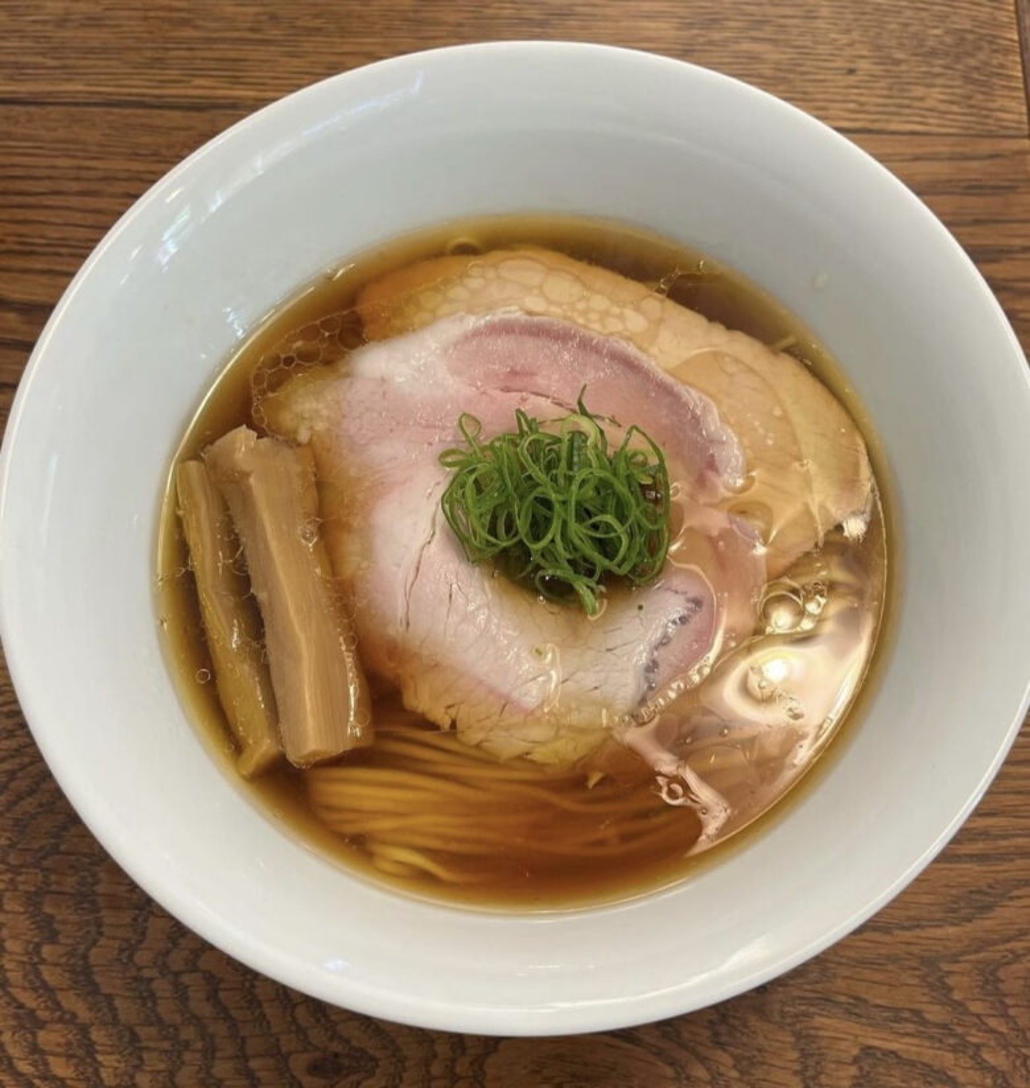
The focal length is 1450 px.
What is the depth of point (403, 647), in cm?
29.2
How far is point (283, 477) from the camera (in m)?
0.293
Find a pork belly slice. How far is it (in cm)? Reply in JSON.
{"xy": [683, 346], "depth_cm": 30.2}
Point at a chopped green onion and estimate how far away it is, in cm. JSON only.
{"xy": [559, 505], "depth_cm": 27.4}
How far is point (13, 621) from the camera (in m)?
0.249
